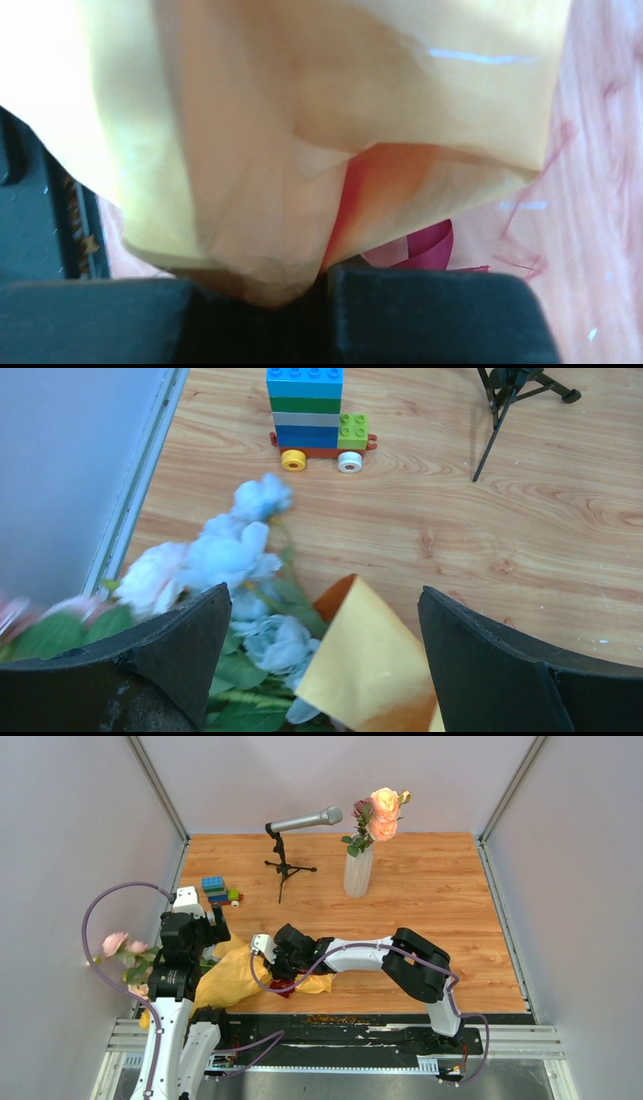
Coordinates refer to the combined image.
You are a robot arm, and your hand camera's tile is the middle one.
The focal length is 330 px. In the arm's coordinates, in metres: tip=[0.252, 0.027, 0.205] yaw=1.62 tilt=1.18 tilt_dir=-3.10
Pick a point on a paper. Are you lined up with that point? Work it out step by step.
Paper: pixel (372, 664)
Where the gripper would land if lowered straight down: (322, 625)
Gap right in the image: about 0.032 m
Gap up in the image: about -0.034 m
Image right, in the arm's axes = (cos(yaw), sin(yaw)) = (cos(1.62), sin(1.62)) = (-0.049, 0.999)
Image up, in the arm's axes = (-sin(yaw), cos(yaw)) = (-0.999, -0.049)
Move = gap right * image right + gap up * image up = 0.032 * (-0.049, 0.999) + (-0.034) * (-0.999, -0.049) = (0.032, 0.034) m
Goal = tip + move = (0.252, 0.027) + (0.032, 0.034) = (0.284, 0.061) m
Distance to move = sqrt(0.032^2 + 0.034^2) = 0.047 m
Lined up (within 0.02 m)? 0.047 >= 0.02, so no
